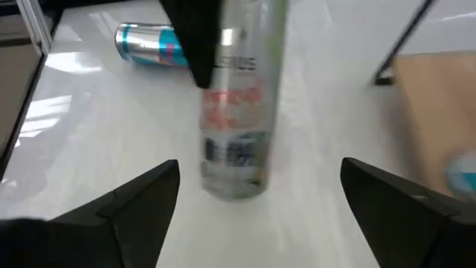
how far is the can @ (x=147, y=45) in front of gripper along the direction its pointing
22.7 centimeters

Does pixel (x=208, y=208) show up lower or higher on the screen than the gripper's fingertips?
Lower

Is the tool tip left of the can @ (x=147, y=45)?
Nope

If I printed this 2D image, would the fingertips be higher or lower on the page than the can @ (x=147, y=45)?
Lower

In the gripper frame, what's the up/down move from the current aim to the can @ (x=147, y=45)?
Up: 5.4 centimeters

